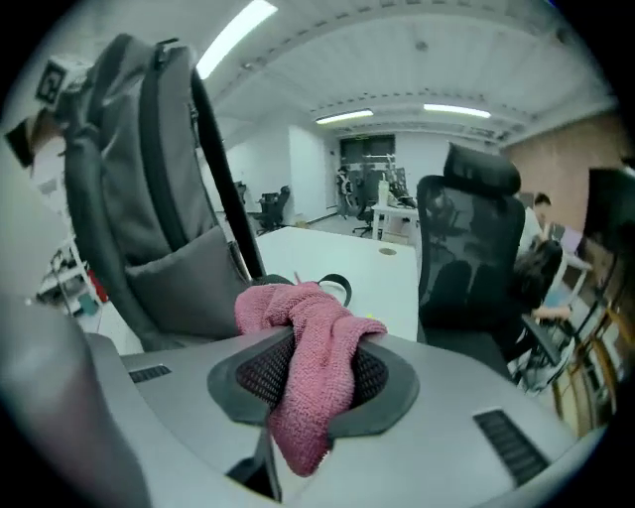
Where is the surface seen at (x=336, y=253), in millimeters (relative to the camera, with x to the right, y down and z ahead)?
(76, 4, 484)

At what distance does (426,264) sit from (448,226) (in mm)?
155

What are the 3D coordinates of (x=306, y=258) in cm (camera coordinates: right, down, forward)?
(-2.3, 1.9, 46.3)

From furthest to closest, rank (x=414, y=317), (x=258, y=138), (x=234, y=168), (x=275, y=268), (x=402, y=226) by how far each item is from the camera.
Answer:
(x=234, y=168) > (x=258, y=138) > (x=402, y=226) > (x=275, y=268) > (x=414, y=317)

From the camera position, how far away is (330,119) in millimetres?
2629

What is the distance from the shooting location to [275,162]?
10.594 ft

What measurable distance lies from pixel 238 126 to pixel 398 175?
14.614ft

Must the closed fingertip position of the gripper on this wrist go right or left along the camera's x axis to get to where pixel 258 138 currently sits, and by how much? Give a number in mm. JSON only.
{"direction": "left", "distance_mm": 1410}

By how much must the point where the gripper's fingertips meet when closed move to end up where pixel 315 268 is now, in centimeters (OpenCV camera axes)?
(1.1, -0.9, 30.0)

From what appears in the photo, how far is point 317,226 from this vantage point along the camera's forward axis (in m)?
3.928

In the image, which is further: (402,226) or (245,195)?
(245,195)

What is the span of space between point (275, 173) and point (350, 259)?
365.8 cm

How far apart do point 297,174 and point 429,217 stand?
11.260ft

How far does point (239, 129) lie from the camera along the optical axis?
11.059ft

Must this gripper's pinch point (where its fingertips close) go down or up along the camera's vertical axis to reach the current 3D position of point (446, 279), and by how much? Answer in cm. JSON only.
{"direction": "down", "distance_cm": 4.7}

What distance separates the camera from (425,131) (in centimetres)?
283.1

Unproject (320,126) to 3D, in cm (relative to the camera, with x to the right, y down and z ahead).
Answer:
(21.4, -362.5, 358.1)

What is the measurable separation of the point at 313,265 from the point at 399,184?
1490 mm

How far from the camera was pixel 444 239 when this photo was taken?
1.387 feet

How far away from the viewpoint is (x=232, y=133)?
3.548 m

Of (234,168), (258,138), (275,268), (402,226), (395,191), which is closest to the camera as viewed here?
(275,268)

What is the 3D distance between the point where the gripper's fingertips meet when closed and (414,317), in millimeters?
236

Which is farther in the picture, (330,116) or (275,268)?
(330,116)

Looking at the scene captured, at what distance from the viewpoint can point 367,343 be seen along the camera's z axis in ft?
0.249

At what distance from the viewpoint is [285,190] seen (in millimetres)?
3264

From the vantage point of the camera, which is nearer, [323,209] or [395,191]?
[395,191]

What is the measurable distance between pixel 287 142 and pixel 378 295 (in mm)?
3694
